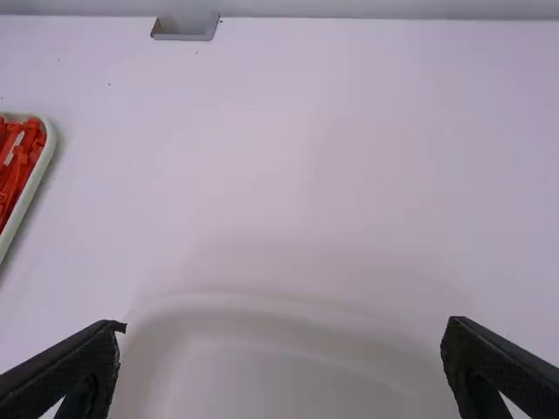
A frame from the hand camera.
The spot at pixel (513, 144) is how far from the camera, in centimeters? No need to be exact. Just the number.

24

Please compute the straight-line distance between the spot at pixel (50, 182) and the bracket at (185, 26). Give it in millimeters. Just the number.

199

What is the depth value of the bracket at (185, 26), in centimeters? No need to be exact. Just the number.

34

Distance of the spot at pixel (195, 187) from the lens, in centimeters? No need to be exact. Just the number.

26

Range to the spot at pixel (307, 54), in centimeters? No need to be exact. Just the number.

29

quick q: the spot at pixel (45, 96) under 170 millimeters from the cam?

No.

